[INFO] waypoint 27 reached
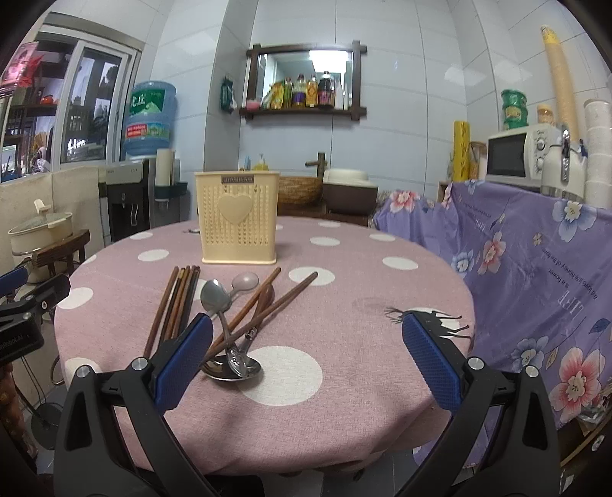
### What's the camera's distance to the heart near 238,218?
36.6 cm

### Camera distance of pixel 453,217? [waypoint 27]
91.7 cm

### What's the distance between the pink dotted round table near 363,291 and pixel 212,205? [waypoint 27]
26.7 cm

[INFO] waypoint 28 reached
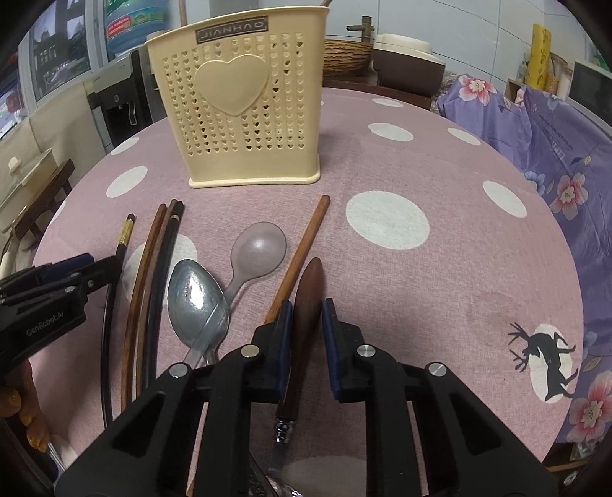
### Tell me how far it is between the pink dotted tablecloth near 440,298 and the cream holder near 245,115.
19.3 cm

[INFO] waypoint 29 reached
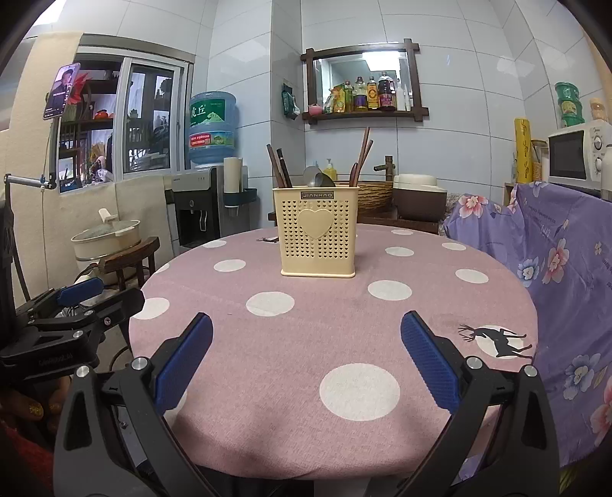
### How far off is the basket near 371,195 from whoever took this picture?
98.6 cm

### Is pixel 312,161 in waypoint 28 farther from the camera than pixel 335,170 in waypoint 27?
nope

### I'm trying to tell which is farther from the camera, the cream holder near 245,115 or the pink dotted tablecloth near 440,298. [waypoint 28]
the cream holder

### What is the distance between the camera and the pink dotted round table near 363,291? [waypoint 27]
31.9 cm

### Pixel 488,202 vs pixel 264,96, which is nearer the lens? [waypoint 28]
pixel 264,96

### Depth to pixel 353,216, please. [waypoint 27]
94.4 cm

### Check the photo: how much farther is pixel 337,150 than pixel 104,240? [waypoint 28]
8.6 cm

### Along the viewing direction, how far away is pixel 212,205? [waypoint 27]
35.5 cm

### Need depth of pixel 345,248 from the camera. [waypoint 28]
16.1 cm

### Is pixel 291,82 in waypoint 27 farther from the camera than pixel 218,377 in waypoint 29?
yep

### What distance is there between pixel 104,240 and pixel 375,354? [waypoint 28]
24.8 cm

